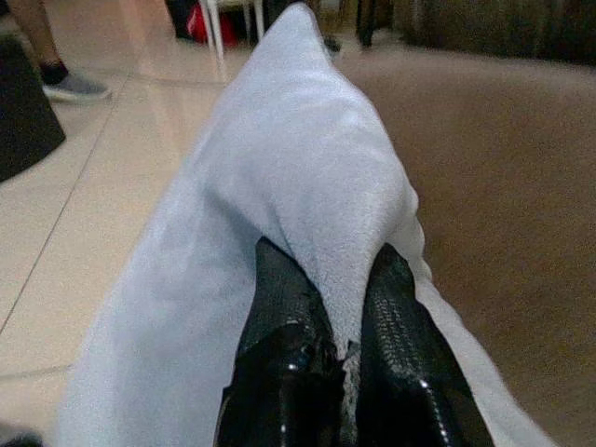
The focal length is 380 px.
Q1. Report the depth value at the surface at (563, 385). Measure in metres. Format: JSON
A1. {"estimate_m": 0.185}

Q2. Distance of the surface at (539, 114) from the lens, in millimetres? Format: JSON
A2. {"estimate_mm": 354}

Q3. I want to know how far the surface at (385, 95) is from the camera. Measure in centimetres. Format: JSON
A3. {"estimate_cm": 40.0}

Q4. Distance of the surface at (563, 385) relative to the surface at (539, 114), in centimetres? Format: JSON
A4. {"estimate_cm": 26.5}

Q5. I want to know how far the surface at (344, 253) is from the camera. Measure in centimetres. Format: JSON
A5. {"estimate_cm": 6.7}

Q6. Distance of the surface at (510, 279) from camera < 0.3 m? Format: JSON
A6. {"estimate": true}

